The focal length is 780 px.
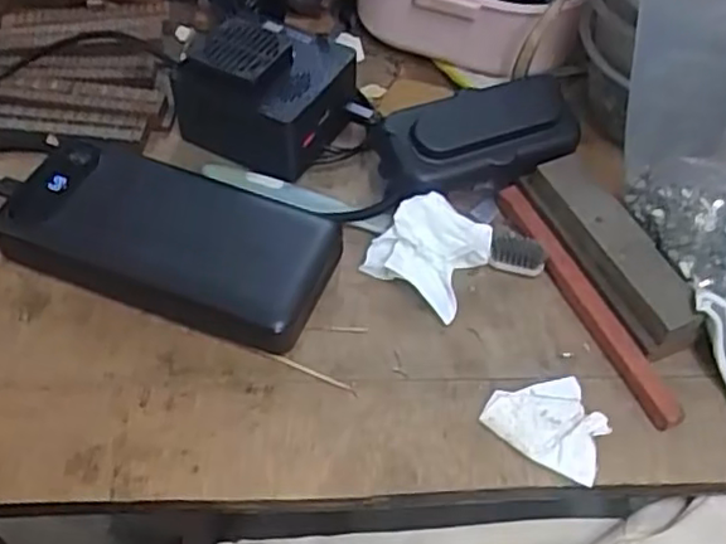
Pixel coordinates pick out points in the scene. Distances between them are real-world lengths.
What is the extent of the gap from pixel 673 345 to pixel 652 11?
0.157 metres

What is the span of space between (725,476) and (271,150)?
0.266 m

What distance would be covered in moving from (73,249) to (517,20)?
10.47 inches

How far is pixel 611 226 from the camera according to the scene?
0.379 m

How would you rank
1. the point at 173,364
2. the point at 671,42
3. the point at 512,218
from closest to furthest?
1. the point at 671,42
2. the point at 173,364
3. the point at 512,218

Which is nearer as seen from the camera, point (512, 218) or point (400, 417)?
point (400, 417)

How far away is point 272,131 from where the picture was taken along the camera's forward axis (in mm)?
396

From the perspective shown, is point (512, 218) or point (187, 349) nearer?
point (187, 349)

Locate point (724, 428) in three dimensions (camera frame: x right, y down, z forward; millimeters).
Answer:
(163, 71, 346)

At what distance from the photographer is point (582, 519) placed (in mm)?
357

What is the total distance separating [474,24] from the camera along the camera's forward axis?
0.447 metres

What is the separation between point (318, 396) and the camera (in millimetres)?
353

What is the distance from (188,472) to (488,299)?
16.2cm

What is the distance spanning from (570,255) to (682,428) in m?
0.097

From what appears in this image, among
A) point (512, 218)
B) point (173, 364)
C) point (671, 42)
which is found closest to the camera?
point (671, 42)

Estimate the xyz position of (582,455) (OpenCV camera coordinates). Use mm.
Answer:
(95, 80, 334)

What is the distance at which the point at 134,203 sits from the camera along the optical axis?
1.268 feet

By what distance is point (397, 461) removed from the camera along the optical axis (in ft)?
1.099

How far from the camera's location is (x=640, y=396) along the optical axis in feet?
1.144

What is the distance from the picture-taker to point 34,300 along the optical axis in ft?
1.242

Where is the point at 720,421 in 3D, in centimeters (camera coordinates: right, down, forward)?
(16.3, 6.8, 34.8)

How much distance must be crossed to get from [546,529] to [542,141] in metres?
0.194
